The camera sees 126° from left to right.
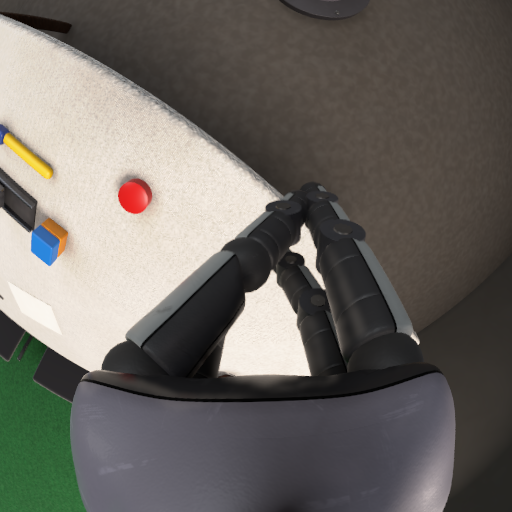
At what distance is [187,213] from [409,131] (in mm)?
1201

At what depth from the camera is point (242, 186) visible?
0.32m

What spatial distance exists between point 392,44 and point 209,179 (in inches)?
46.72

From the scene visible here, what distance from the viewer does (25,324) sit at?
0.60 meters

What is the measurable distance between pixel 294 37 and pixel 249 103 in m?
0.39

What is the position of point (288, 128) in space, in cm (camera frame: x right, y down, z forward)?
(14.7, -57.9, 93.8)

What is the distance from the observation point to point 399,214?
1184mm

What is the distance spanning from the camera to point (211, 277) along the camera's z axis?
0.06 meters

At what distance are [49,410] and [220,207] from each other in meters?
2.29

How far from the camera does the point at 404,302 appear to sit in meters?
1.65

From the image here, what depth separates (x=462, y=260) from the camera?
139.7 cm

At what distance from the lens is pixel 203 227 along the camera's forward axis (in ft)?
1.18

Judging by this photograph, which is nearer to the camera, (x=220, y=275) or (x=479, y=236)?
(x=220, y=275)

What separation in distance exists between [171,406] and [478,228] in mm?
2129

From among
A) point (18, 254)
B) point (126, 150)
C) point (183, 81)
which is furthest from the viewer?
point (183, 81)

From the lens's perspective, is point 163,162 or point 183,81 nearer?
point 163,162

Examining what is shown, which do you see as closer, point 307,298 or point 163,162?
point 307,298

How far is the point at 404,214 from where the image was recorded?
1183 millimetres

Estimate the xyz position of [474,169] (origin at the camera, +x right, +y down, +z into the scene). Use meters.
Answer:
(1.423, -0.563, 0.956)

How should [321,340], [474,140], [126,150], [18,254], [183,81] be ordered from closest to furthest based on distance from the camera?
[321,340] < [126,150] < [18,254] < [183,81] < [474,140]

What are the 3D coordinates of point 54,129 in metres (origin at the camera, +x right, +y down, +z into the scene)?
(-0.333, -0.209, 0.239)

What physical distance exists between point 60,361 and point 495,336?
11.688 feet

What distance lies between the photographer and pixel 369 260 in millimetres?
64
